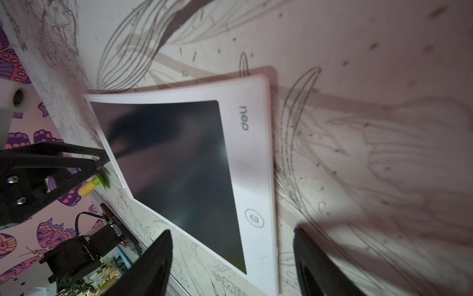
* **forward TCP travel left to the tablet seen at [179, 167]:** 2 inches.
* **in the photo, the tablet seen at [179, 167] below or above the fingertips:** Above.
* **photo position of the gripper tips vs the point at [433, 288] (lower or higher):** Higher.
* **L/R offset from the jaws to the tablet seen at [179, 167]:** Left 2 inches.
